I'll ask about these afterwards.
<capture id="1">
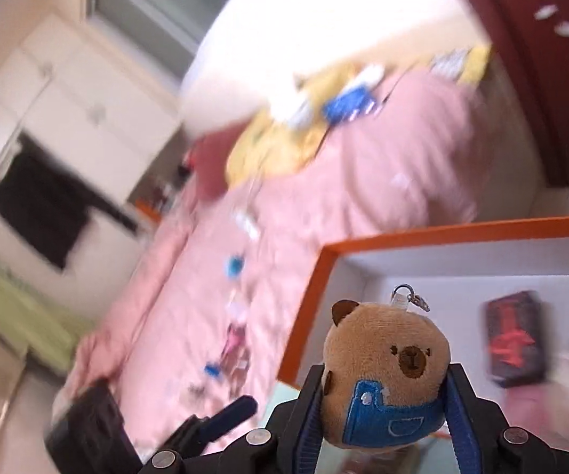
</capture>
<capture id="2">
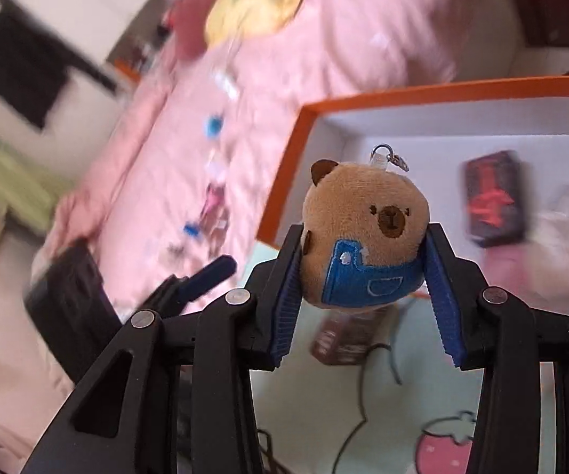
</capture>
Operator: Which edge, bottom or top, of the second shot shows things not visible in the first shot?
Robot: Bottom.
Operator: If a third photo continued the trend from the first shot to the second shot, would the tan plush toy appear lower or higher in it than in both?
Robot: Higher.
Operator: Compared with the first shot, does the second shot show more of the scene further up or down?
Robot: Down.
